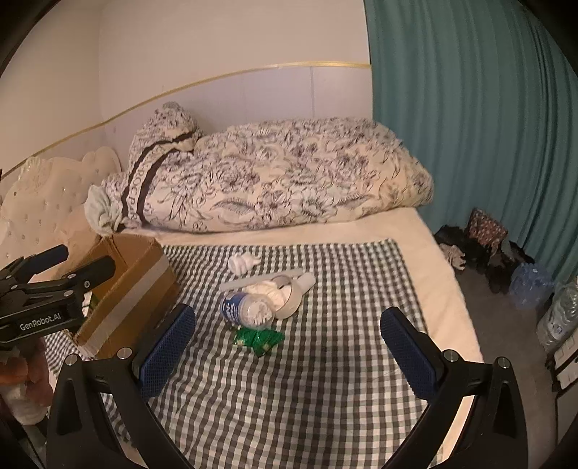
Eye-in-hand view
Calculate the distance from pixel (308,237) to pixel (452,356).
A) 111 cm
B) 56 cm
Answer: B) 56 cm
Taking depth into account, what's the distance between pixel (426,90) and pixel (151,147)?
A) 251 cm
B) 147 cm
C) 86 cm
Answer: B) 147 cm
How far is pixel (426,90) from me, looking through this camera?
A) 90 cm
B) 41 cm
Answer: A) 90 cm
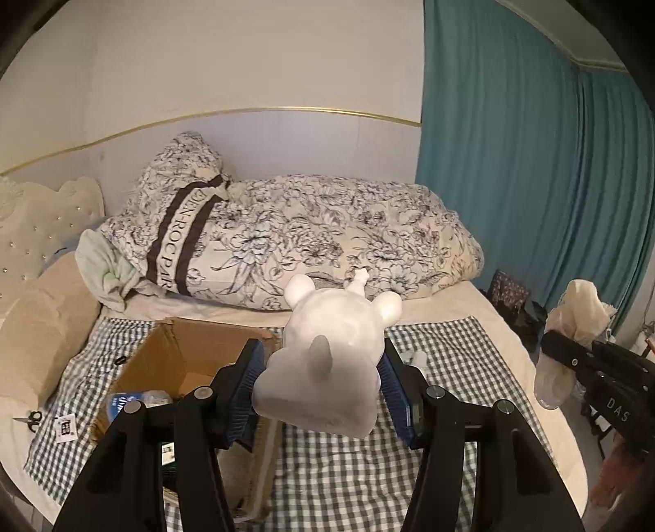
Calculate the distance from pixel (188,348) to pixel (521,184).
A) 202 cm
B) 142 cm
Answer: A) 202 cm
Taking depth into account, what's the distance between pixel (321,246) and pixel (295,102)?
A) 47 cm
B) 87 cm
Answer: B) 87 cm
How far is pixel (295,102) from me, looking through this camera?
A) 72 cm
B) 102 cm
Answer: B) 102 cm
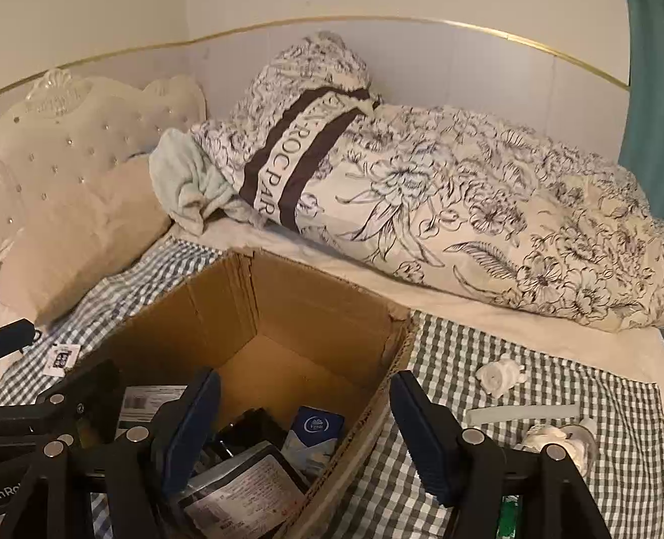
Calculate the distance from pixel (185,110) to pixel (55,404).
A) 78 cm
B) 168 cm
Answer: B) 168 cm
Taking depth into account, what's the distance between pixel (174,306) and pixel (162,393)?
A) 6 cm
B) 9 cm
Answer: B) 9 cm
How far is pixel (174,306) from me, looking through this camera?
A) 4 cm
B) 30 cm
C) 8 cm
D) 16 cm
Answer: B) 30 cm
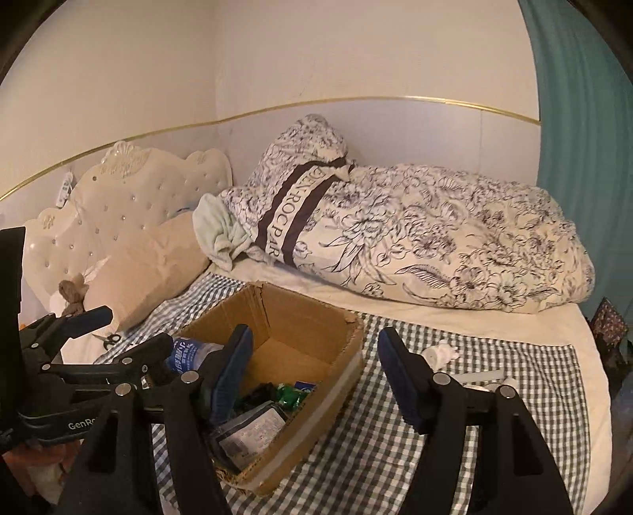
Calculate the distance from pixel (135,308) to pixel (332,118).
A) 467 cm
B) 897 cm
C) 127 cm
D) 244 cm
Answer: C) 127 cm
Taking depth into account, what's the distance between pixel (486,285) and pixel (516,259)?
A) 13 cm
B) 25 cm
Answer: A) 13 cm
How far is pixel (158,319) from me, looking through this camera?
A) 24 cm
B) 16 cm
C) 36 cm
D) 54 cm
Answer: D) 54 cm
